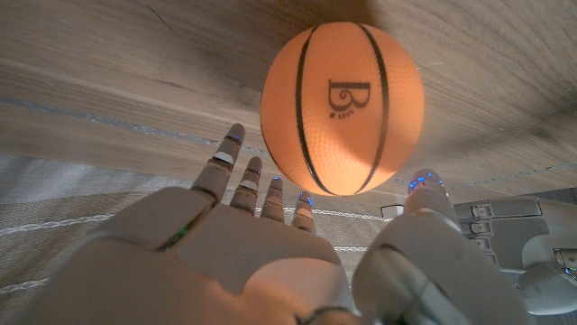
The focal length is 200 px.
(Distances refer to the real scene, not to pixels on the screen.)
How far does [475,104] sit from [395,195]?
422mm

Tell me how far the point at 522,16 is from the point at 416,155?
0.750 ft

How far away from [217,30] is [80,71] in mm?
159

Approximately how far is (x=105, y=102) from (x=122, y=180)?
1.044 ft

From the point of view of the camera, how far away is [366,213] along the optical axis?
745 millimetres

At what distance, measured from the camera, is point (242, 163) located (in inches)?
16.23

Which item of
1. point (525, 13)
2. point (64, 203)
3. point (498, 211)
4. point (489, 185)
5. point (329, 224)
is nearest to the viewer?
point (525, 13)

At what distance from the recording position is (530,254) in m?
0.242

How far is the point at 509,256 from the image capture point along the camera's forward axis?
256 mm

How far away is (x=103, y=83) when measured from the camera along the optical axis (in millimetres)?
217

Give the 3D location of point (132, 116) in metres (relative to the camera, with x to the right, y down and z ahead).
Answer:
(-0.217, -0.066, 0.274)

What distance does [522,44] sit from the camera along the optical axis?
16.3cm

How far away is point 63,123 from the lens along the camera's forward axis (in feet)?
0.959

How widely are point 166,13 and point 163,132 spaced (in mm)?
196

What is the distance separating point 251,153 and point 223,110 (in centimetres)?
12.2

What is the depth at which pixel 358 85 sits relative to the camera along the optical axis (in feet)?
0.338

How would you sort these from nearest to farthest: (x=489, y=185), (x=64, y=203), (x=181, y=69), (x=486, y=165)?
(x=181, y=69) < (x=486, y=165) < (x=64, y=203) < (x=489, y=185)

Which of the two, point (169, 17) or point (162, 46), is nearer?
point (169, 17)

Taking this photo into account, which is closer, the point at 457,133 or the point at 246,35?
the point at 246,35

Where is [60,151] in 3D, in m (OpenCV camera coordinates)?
(-0.442, -0.033, 0.387)

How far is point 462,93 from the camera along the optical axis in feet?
0.695

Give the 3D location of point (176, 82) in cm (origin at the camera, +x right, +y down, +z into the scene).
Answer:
(-12.2, -8.5, 21.3)
